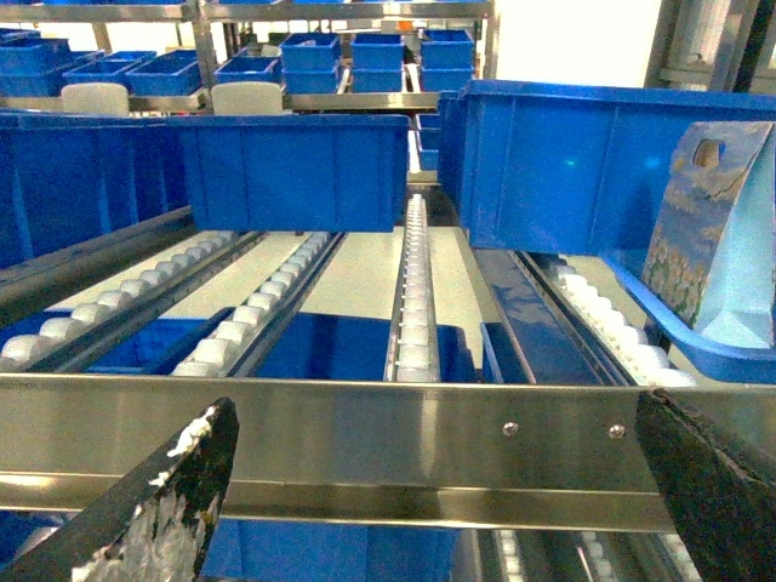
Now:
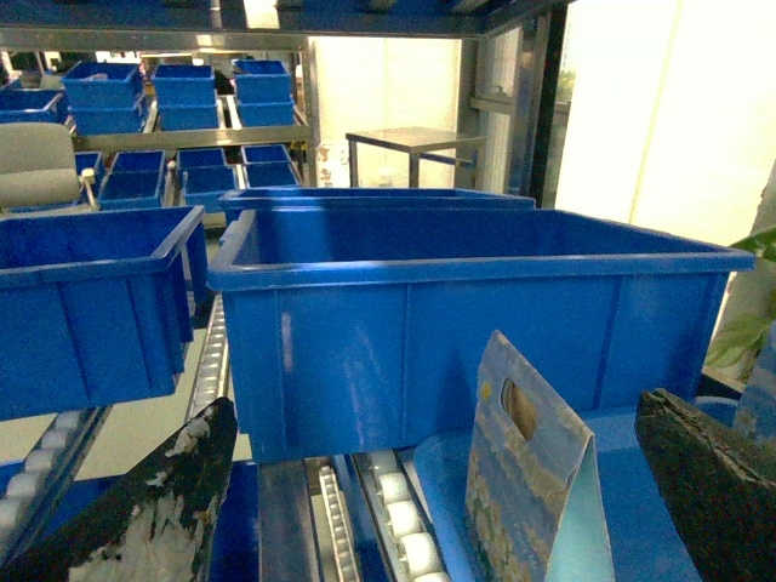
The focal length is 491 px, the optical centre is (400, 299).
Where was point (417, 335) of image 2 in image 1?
[616, 153]
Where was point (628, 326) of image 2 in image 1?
out of view
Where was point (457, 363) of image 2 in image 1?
[645, 184]
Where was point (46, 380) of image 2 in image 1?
[310, 204]
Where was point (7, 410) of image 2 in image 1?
[282, 223]
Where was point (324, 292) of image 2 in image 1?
[550, 105]
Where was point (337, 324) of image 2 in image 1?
[555, 134]
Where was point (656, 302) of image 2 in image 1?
out of view
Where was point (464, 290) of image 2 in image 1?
[662, 118]
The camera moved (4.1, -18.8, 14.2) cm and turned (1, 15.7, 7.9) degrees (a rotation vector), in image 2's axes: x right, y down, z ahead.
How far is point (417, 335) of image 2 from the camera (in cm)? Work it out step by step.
In image 1: (616, 153)
Lens distortion: small
Corrected for the turn = (616, 153) rotated by (-1, -15.7, -7.9) degrees = (450, 155)
Shift in y = 155 - 335 = -180 px
Pixels from centre = 155 - 299 = -144 px
Depth = (focal length * move down - pixels from centre * move ahead) / shift = (491 * (-18.8) - (-144) * 14.2) / (-180) = (-9230.8 - (-2044.8)) / (-180) = -7186 / (-180) = 39.9 cm
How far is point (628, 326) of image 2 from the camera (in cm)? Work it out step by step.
In image 1: out of view, so can't triangulate
Estimated depth ≈ 45.0 cm
